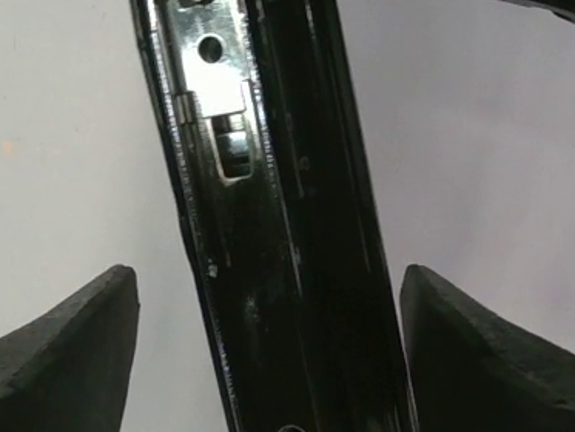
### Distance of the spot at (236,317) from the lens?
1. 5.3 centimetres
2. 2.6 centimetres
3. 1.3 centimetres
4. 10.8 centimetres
4. 10.8 centimetres

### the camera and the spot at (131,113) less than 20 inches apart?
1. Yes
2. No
1. Yes

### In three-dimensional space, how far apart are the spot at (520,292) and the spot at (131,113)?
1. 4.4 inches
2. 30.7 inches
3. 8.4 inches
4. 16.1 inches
3. 8.4 inches

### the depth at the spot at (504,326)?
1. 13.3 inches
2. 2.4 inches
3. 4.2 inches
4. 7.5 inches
3. 4.2 inches

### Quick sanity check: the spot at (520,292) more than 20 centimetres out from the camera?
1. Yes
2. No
1. Yes

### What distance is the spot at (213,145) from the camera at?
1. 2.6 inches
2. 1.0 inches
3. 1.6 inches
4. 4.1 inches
4. 4.1 inches

